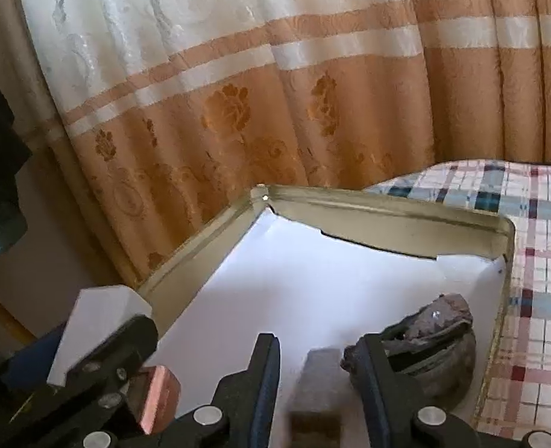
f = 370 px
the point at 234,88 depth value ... 22.0 in
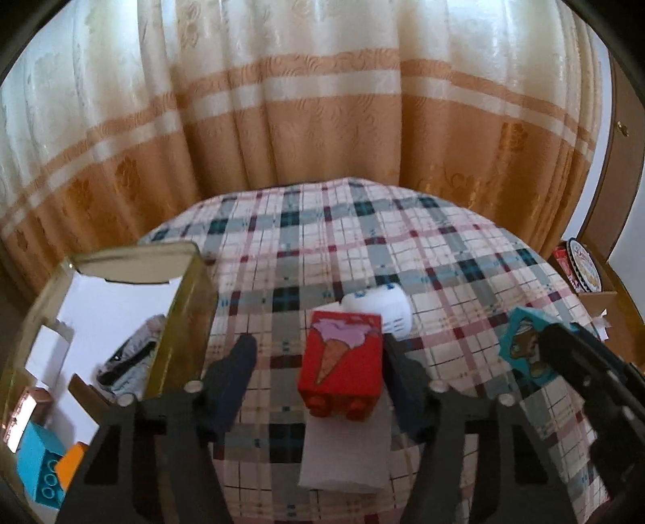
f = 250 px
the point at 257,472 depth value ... 4.0 in
